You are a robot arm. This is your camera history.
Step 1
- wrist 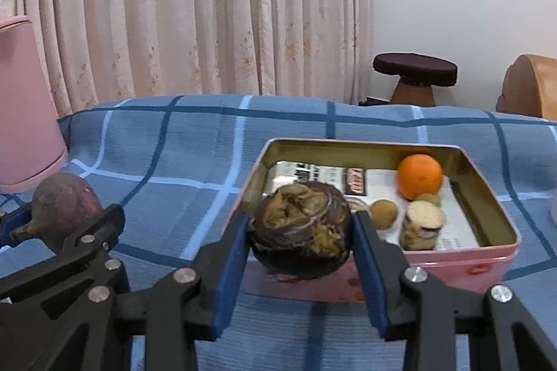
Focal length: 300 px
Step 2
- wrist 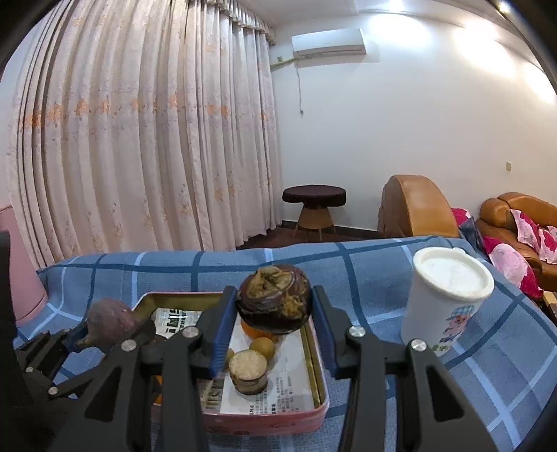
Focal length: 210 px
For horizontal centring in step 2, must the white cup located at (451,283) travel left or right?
Left.
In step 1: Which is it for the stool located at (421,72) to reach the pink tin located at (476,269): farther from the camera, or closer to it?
Closer.
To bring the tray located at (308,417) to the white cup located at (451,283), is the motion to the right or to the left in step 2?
Right.
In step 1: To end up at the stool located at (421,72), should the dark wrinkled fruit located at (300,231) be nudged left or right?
Right.
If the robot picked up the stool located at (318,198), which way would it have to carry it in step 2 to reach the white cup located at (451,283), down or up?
Down.
